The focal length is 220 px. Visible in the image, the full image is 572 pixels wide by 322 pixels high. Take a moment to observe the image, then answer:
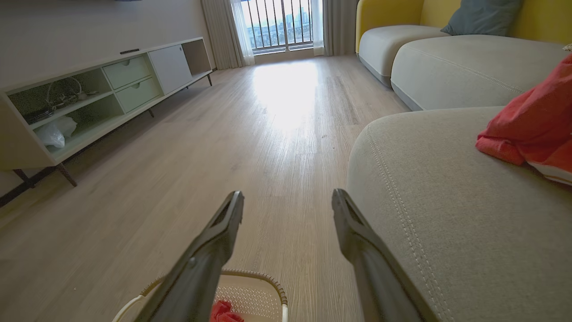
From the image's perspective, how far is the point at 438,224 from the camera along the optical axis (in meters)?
0.232

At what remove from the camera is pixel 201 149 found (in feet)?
4.095

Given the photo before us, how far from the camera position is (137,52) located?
1.417m

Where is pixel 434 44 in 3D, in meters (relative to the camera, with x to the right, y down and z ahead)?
(0.760, -0.597, 1.112)

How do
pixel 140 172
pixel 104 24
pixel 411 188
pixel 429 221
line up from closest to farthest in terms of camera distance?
pixel 429 221 < pixel 411 188 < pixel 140 172 < pixel 104 24

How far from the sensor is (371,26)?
2.333 m

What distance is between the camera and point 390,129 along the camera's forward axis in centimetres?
42.2

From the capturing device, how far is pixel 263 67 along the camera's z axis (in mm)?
3089

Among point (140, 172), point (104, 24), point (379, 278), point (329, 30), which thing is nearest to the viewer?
point (379, 278)

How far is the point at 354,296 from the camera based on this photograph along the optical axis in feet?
1.619

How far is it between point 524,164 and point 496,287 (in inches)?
6.93

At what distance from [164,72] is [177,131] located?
50.9 centimetres

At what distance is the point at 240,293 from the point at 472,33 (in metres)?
1.704

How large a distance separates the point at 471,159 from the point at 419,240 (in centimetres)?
14.7

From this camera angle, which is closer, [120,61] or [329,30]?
[120,61]

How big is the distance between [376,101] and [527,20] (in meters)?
0.803

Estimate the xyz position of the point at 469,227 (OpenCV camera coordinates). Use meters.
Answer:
(0.182, 0.066, 0.216)

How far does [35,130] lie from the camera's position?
935 millimetres

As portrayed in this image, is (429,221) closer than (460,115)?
Yes

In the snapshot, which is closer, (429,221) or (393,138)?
(429,221)

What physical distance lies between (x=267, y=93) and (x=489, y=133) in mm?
1861

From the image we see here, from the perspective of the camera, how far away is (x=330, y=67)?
253.1 cm

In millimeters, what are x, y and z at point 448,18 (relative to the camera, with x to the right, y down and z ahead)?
(1261, -1104, 1658)
